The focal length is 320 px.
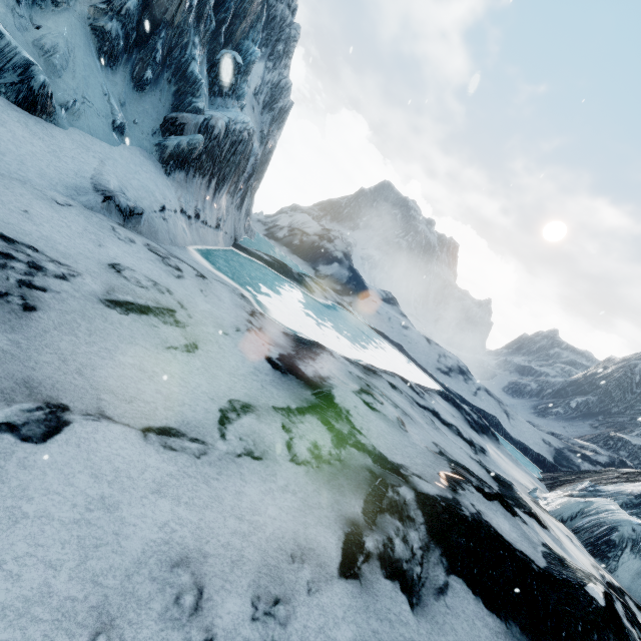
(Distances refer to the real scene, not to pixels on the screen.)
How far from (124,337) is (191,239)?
388 inches

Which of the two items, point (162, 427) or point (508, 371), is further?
point (508, 371)

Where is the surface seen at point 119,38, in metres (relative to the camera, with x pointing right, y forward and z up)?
(-6.57, 10.49, 9.23)

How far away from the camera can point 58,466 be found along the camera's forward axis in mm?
2559

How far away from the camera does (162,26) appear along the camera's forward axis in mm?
11375

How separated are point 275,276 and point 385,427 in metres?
16.3

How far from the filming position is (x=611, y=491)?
544 inches

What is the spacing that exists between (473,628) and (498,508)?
296 cm

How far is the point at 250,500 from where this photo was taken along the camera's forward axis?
140 inches

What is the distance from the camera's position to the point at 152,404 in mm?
3840

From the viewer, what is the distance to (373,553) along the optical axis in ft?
12.6

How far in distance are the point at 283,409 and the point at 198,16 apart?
15499 millimetres

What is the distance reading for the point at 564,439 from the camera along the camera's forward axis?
1478 inches

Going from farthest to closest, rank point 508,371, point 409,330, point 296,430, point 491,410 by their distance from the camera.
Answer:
point 508,371 → point 409,330 → point 491,410 → point 296,430

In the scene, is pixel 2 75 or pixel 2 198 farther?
pixel 2 75

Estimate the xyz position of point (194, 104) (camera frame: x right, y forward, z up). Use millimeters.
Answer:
(-5092, 12984, 8744)

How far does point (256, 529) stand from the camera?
3281 mm

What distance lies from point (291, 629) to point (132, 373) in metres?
3.21

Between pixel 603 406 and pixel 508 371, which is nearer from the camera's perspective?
pixel 603 406

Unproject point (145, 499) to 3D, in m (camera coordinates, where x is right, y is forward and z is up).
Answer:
(-1.53, 2.81, -1.57)

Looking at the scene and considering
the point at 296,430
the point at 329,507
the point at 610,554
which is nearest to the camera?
the point at 329,507

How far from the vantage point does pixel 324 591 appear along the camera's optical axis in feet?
10.3

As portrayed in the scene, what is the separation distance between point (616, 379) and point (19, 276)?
223ft
